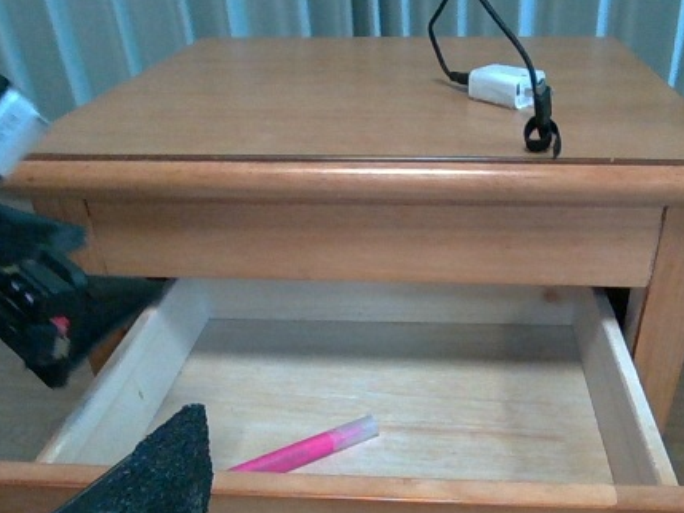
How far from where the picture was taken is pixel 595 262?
39.6 centimetres

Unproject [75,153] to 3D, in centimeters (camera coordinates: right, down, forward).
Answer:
(-16.7, -6.4, 42.0)

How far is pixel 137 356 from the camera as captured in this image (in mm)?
456

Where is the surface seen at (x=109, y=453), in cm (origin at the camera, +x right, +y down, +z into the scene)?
(-14.8, 12.6, 41.5)

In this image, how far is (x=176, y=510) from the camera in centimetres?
8.8

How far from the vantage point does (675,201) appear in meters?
0.362

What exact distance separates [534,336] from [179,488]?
0.483m

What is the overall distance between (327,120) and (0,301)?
0.238 metres

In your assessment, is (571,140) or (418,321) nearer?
(571,140)

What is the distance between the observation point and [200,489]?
9.6 centimetres

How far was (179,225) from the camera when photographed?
0.431 m

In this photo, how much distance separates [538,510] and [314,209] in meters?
0.225

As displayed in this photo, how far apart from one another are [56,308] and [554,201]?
10.95 inches

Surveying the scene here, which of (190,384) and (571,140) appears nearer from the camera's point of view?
(571,140)

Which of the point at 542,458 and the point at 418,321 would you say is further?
the point at 418,321

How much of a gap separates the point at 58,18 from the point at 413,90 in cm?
118.6

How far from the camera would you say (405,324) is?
0.562 metres

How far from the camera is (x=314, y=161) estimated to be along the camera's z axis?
15.43 inches

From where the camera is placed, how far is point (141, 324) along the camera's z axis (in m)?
0.469

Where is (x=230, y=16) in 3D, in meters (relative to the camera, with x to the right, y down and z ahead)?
(-0.229, -0.499, 1.367)

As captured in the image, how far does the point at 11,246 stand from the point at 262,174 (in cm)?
14.0
